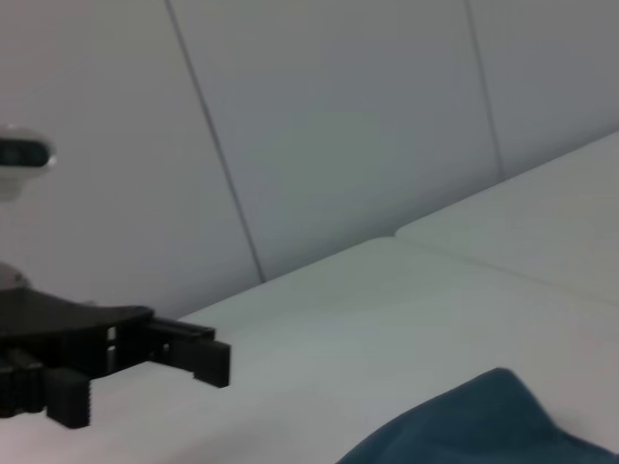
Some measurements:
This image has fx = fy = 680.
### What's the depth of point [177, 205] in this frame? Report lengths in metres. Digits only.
0.832

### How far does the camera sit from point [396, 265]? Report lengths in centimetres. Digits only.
77.8

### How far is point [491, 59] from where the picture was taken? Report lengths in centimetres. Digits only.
95.2

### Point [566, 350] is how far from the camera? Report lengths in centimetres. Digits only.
51.3

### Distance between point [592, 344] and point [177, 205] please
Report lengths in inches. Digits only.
20.0

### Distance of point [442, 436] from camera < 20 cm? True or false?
False.

